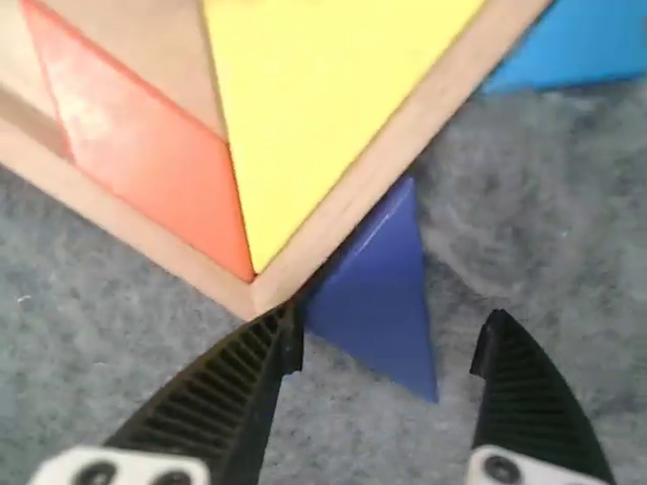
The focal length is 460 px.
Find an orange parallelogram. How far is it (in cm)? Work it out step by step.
Pixel: (143, 141)
Opposite edges: (103, 185), (167, 99)
Size in pixels = √((167 - 103)² + (185 - 99)²) = 107 px
Real size ≈ 2.5 cm
Distance from the camera = focal length · real size / size in pixels = 460 · 2.5 / 107 = 10.7 cm
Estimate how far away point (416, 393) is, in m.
0.135
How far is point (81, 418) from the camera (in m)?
0.141
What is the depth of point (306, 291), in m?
0.118
